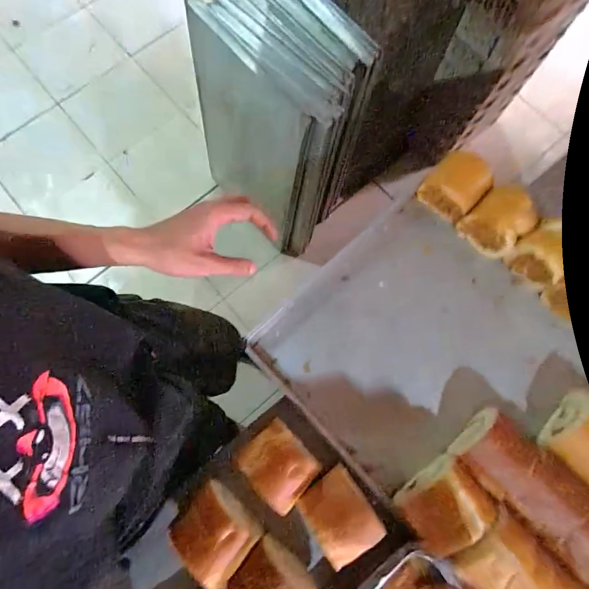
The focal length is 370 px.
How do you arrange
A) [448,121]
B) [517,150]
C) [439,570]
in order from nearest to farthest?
1. [439,570]
2. [448,121]
3. [517,150]

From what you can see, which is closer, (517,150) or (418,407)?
(418,407)

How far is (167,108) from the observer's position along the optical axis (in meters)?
1.779

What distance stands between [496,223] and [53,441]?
1.849 ft

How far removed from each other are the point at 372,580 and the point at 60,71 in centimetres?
230.2

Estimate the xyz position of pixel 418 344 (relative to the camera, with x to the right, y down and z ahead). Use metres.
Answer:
(0.185, 0.074, 0.548)

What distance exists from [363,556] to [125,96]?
2.053 m

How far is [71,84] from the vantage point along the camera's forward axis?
1.770 metres

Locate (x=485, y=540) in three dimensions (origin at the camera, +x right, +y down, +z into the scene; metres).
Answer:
(0.216, 0.279, 0.416)

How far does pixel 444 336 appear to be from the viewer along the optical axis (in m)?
0.544

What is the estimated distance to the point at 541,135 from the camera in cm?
170.4

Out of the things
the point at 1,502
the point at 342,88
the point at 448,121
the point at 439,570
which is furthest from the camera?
the point at 448,121

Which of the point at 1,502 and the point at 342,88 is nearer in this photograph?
the point at 1,502

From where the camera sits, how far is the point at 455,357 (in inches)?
21.21

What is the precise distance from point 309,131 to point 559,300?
0.642 metres

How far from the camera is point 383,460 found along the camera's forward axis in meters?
0.497

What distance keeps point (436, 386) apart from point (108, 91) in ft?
6.591

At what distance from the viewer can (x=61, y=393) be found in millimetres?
230

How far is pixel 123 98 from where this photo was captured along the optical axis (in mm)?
1777

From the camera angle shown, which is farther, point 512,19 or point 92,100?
point 92,100

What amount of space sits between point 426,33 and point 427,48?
0.164 ft

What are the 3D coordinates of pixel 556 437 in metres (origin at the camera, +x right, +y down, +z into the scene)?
(0.340, 0.186, 0.477)

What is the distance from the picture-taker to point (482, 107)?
1334 mm
